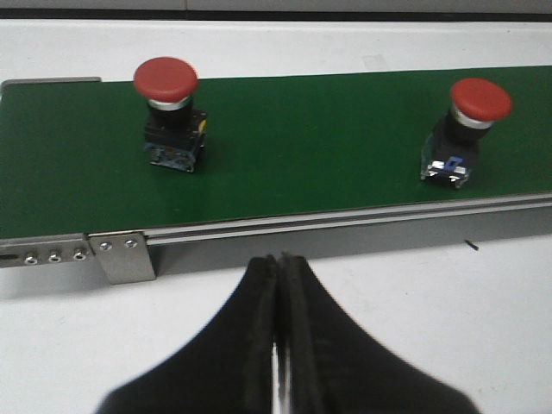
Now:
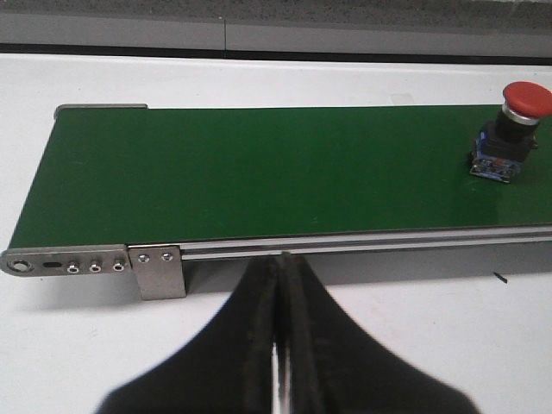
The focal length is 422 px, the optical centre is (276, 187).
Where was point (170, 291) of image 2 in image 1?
[138, 274]
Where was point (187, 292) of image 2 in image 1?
[157, 275]
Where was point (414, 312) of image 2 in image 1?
[386, 283]
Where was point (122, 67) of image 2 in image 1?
[76, 32]
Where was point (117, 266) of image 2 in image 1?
[78, 255]
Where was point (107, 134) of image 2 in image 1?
[59, 112]
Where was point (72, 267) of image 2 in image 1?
[29, 259]
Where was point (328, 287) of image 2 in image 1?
hidden
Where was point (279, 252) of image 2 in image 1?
[249, 232]
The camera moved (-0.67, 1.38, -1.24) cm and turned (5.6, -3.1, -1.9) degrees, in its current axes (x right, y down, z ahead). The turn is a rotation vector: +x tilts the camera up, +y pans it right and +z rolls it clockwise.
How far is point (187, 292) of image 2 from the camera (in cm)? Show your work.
Same point in image 1: (157, 275)
Lens distortion: small
Without the rotation = (157, 275) rotated by (-5.6, 3.1, 1.9) degrees = (175, 314)
Disparity in y = 314 - 292 = 22 px
Pixels from centre = 314 - 187 = 127 px
Depth = (focal length * move down - pixels from centre * move ahead) / disparity = (422 * 1.38 - 127 * (-1.24)) / 22 = (582.36 - (-157.48)) / 22 = 739.84 / 22 = 33.6 cm
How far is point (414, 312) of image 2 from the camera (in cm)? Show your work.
Same point in image 1: (386, 283)
Lens distortion: small
Without the rotation = (386, 283) rotated by (-5.6, 3.1, 1.9) degrees = (410, 334)
Disparity in y = 334 - 312 = 22 px
Pixels from centre = 334 - 187 = 147 px
Depth = (focal length * move down - pixels from centre * move ahead) / disparity = (422 * 1.38 - 147 * (-1.24)) / 22 = (582.36 - (-182.28)) / 22 = 764.64 / 22 = 34.8 cm
